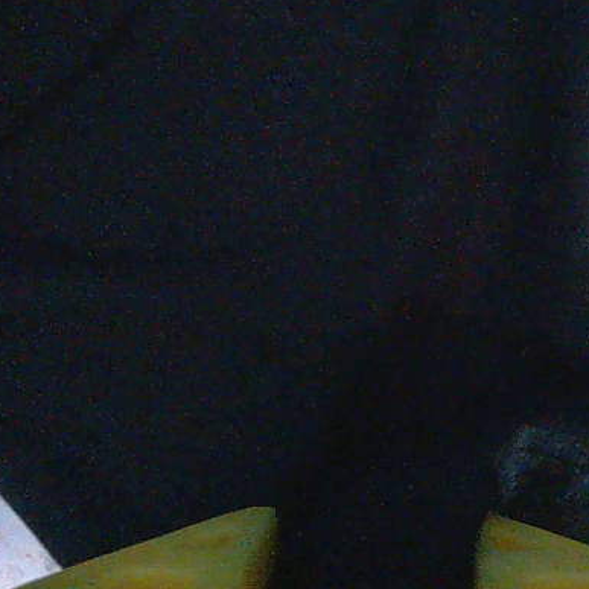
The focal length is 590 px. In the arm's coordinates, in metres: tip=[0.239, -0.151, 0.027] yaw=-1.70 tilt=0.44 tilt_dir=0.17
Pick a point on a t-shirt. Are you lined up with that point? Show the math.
T-shirt: pixel (370, 416)
Where the gripper would land: (366, 527)
Offset right in the picture ≈ -0.001 m
Offset up in the picture ≈ 0.016 m
Picture right, in the arm's axes = (cos(yaw), sin(yaw)) = (cos(-1.70), sin(-1.70)) = (-0.129, -0.992)
Picture up, in the arm's axes = (-sin(yaw), cos(yaw)) = (0.992, -0.129)
Move = offset right · picture right + offset up · picture up = -0.001 · (-0.129, -0.992) + 0.016 · (0.992, -0.129) = (0.016, -0.001) m
Goal = tip + move = (0.239, -0.151) + (0.016, -0.001) = (0.255, -0.152) m
Distance to move = √(0.016² + (-0.001)²) = 0.016 m
Lined up (within 0.02 m)? 0.016 < 0.02, so yes
